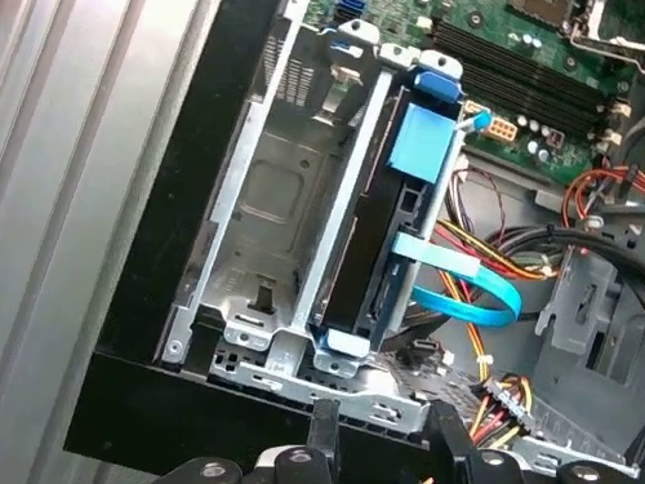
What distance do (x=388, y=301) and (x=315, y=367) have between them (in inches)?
1.54

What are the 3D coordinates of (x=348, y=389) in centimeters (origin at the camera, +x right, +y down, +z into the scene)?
(1.0, 5.5, 19.2)

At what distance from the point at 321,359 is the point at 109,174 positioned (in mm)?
218

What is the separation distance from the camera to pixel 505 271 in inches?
11.35

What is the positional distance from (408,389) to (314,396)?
0.283ft

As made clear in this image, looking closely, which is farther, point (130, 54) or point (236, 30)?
point (130, 54)

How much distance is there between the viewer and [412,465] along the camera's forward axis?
186 mm

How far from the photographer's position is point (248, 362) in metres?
0.19

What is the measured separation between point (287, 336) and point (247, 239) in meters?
0.15

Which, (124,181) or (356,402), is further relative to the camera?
(124,181)

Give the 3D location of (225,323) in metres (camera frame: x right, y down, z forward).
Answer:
(-0.035, 0.029, 0.186)

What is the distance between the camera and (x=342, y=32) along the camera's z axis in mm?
191

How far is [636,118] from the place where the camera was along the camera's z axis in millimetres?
359

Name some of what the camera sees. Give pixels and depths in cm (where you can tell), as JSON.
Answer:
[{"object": "disk", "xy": [382, 232], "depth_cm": 20.0}, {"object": "light-blue flat cable", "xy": [466, 284]}]

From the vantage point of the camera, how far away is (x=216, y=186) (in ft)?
0.57

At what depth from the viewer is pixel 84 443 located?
174mm

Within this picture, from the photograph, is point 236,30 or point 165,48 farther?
point 165,48

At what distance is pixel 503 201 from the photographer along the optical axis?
35.9 centimetres
